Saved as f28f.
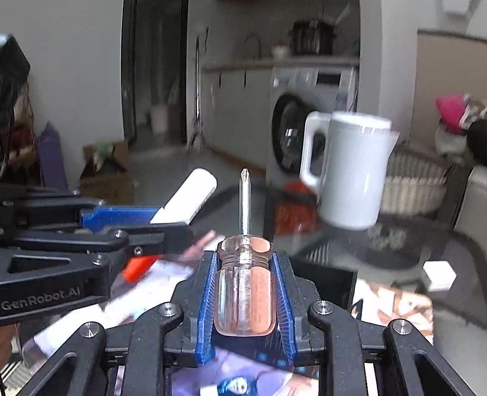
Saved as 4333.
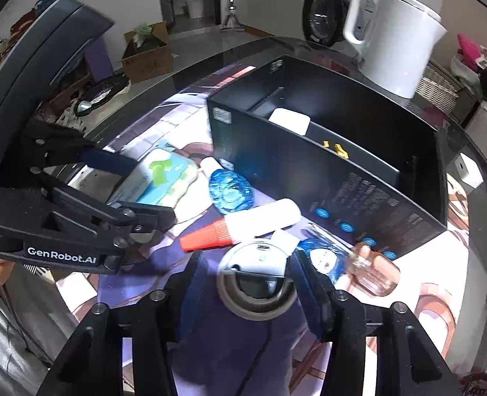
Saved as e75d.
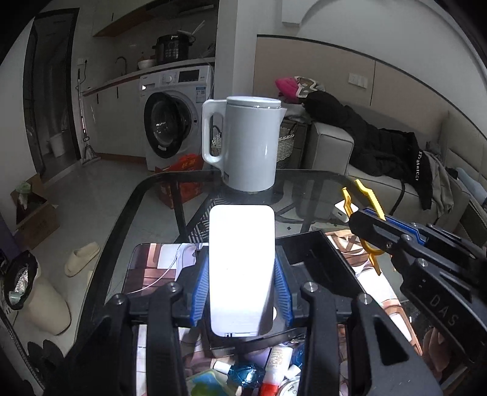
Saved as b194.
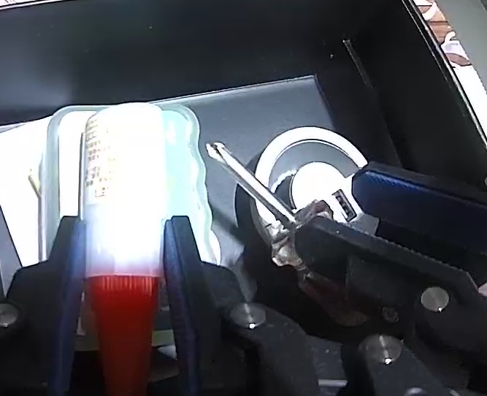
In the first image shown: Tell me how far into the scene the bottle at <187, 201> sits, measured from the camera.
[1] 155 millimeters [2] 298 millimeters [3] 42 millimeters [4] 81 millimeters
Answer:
1
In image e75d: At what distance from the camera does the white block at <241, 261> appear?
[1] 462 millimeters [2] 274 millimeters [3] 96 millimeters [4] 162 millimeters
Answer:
3
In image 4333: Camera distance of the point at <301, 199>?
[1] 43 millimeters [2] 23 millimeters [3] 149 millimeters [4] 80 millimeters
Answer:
3
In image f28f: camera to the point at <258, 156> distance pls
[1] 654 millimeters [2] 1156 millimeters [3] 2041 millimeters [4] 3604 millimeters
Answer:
3
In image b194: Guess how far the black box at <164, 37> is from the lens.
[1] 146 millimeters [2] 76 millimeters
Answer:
1
